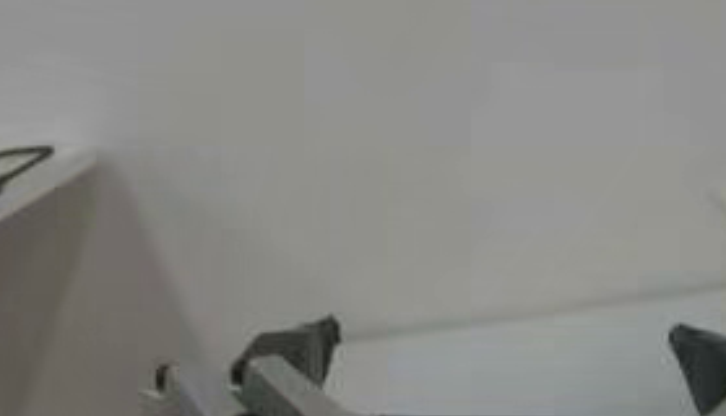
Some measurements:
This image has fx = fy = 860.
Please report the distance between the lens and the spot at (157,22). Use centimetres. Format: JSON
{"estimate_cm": 69.6}
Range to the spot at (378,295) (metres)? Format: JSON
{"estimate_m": 0.727}
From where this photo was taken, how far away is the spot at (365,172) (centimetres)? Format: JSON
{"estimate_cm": 70.1}
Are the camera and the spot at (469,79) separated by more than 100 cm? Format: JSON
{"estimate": false}
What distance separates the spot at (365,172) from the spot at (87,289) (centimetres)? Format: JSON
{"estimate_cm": 26.2}
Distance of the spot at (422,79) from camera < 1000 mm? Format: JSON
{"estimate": true}
